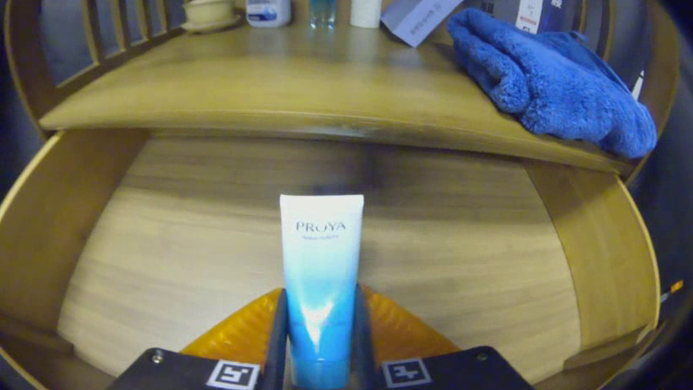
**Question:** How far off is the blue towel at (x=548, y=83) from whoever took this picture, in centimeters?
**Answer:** approximately 13.4 cm

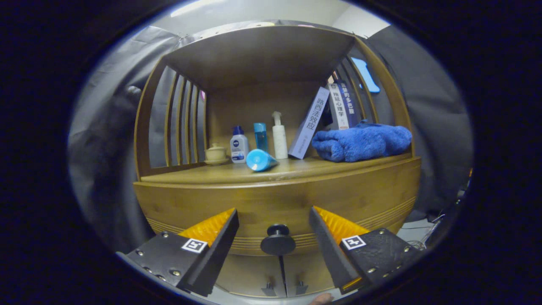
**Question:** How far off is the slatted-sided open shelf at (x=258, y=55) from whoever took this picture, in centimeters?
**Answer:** approximately 31.9 cm

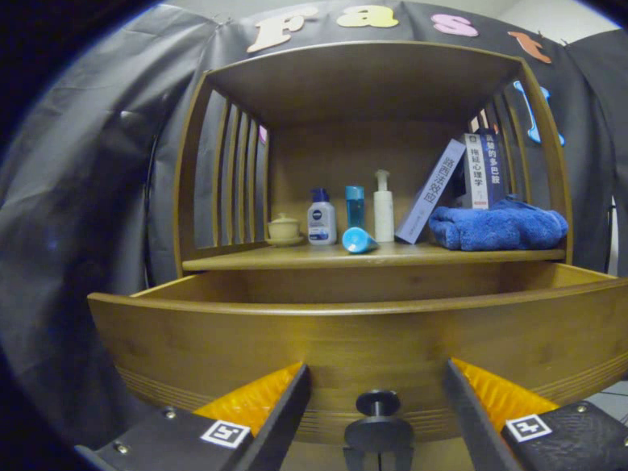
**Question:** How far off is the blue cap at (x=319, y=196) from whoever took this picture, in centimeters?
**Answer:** approximately 59.5 cm

